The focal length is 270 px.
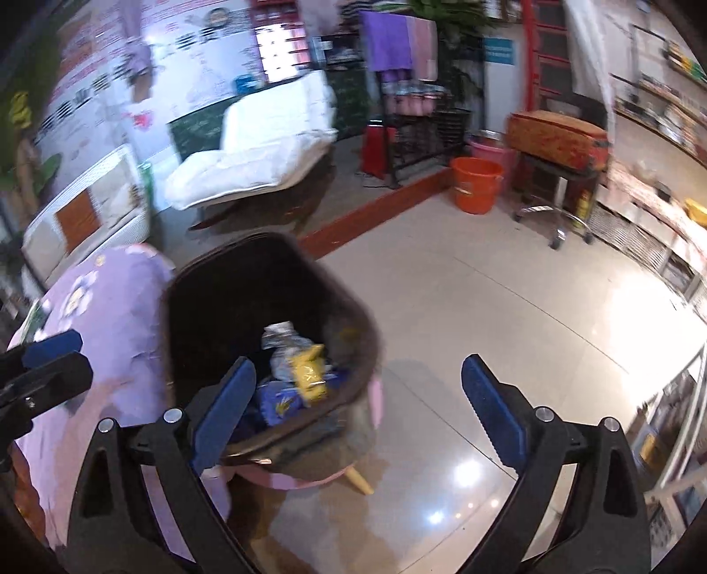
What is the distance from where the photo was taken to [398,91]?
1.123 m

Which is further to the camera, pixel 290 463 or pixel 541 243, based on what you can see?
pixel 541 243

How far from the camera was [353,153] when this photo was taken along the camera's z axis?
204.0 centimetres

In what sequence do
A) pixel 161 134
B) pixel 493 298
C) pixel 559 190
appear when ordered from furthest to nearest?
pixel 161 134 > pixel 559 190 > pixel 493 298

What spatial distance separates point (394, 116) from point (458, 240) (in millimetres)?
739

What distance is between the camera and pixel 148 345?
0.222 meters

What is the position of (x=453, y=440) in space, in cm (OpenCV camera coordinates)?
(26.5, 42.9, 63.8)

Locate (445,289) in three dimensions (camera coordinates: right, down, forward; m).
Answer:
(0.346, 0.012, 1.046)

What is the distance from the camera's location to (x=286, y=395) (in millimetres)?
458

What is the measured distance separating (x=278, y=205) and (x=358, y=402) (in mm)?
1459

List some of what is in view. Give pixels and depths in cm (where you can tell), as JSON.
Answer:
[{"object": "dark trash bin", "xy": [354, 314], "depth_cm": 24.1}, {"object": "pink stool", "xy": [283, 481]}, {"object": "yellow wrapper", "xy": [307, 373]}, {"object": "purple flowered table", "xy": [119, 305]}]

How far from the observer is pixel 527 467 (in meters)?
0.048

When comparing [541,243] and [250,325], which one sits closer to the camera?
[250,325]

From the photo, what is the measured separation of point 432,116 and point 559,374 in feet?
4.992

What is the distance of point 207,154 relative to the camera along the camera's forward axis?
1243 mm

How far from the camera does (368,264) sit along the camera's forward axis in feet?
3.982

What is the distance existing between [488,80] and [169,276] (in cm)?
220.1

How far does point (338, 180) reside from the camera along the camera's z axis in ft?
5.354
